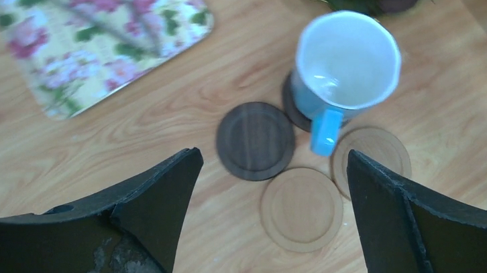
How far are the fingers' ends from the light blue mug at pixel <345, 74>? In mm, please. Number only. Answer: 149
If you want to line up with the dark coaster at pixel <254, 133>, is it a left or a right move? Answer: left
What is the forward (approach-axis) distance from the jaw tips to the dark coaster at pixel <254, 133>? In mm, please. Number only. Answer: 116
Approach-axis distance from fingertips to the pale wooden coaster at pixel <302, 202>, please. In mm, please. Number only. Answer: 50
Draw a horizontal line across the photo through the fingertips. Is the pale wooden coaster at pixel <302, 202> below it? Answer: yes
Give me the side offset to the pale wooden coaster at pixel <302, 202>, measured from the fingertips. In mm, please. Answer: right 33
